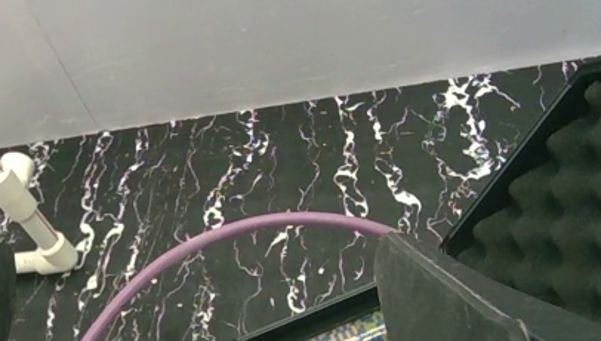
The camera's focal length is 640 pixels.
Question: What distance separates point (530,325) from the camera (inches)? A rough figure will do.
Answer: 4

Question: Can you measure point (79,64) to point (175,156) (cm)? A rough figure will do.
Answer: 18

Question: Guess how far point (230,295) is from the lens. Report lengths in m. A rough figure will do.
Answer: 0.68

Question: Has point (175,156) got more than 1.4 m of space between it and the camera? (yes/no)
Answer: No

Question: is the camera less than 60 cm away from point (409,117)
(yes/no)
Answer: No

